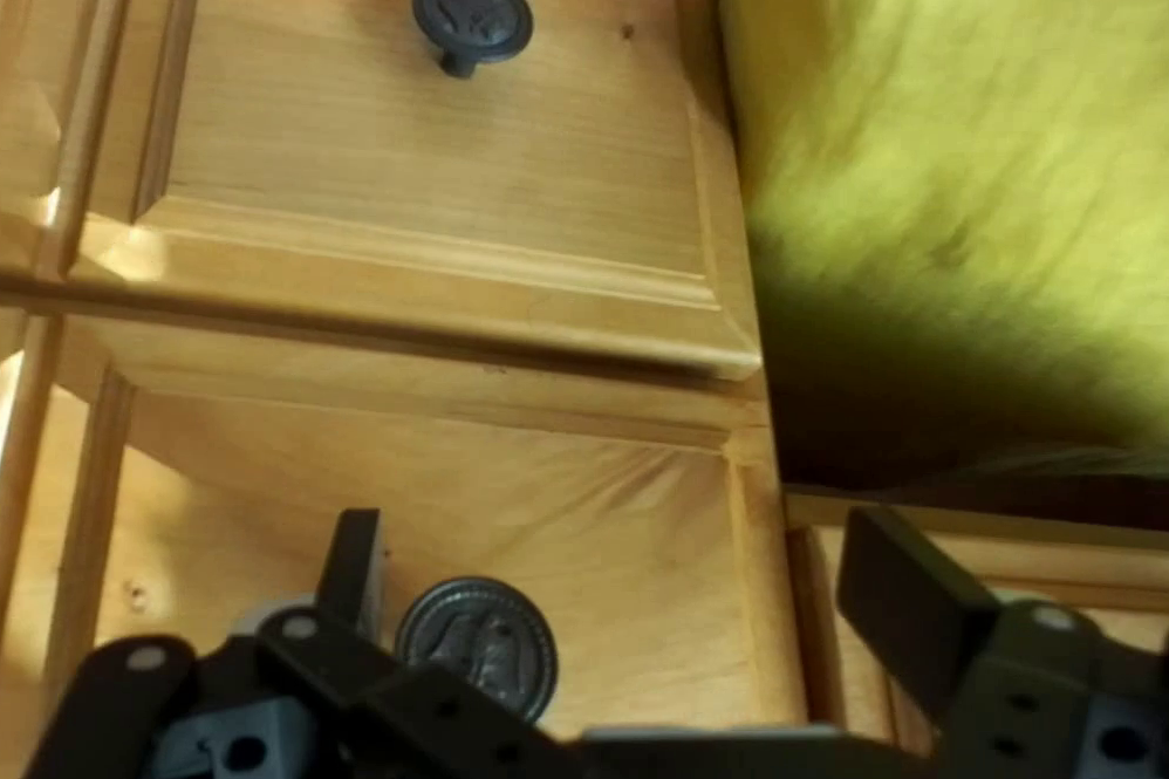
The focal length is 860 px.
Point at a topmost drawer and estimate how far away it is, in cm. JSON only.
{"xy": [500, 206], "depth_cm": 21.9}
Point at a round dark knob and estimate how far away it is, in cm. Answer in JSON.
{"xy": [458, 33], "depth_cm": 21.1}
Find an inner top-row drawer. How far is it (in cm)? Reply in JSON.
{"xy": [230, 154], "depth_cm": 20.6}
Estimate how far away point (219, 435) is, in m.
0.181
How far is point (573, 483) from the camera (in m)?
0.195
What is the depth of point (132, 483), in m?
0.173
